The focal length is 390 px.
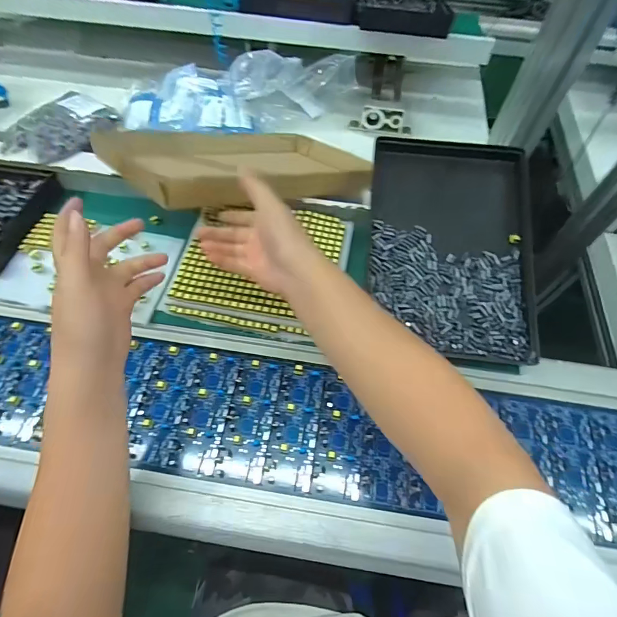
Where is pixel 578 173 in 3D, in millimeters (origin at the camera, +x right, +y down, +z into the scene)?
(588, -294, 856)

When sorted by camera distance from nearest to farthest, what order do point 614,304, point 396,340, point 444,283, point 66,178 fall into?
point 396,340 < point 444,283 < point 66,178 < point 614,304

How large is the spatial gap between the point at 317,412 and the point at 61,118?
2.437 feet

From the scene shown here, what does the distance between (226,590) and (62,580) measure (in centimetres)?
25.5

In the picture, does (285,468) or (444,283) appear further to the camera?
(444,283)

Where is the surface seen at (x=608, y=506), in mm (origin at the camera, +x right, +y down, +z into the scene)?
(298, 197, 390)

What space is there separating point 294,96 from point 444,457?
78.7 cm

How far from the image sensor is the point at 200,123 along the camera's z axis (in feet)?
2.49

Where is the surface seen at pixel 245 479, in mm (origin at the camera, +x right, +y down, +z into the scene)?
(-64, 173, 397)

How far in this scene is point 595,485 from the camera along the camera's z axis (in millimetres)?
400

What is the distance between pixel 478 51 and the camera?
29.61 inches

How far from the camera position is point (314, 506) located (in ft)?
1.25

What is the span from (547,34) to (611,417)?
0.50 m

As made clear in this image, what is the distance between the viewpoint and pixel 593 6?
1.454ft

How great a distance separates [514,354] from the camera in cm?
43.6

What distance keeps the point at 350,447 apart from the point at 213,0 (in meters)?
0.96

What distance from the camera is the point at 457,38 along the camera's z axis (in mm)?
755

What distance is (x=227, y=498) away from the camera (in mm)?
381

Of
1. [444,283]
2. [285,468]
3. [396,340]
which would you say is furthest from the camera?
[444,283]

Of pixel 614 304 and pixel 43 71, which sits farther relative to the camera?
pixel 43 71

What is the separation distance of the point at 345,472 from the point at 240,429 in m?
0.12

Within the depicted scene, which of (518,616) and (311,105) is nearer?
(518,616)

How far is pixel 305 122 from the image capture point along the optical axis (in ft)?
2.70
